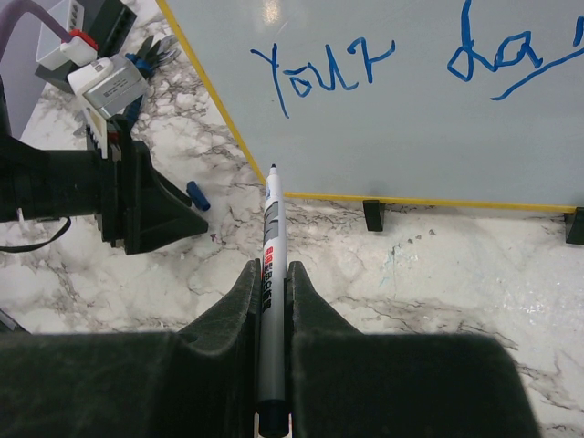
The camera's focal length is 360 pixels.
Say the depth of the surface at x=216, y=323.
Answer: 85 mm
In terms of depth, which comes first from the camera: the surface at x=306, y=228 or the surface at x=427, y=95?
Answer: the surface at x=427, y=95
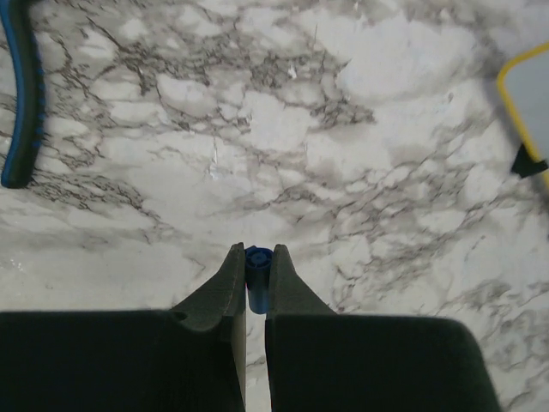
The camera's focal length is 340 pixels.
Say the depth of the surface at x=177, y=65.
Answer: 218 mm
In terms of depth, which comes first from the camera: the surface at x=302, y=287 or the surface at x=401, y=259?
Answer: the surface at x=302, y=287
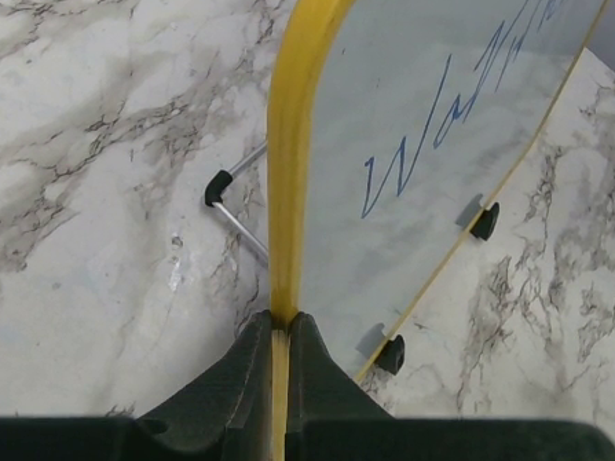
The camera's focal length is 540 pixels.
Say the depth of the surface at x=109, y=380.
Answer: 297 mm
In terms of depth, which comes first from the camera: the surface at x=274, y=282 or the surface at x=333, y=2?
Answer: the surface at x=333, y=2
